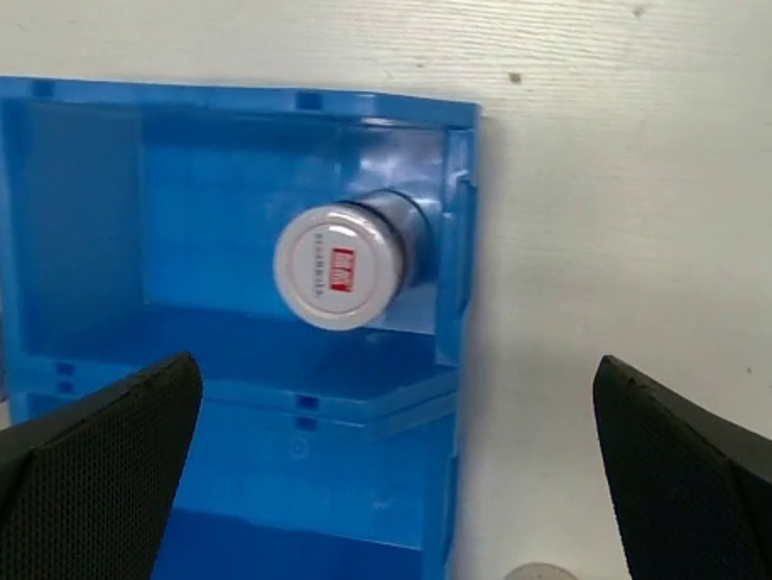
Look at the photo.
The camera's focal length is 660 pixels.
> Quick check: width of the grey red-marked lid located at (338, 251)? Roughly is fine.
6 centimeters.
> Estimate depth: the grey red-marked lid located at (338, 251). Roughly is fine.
32 centimeters.
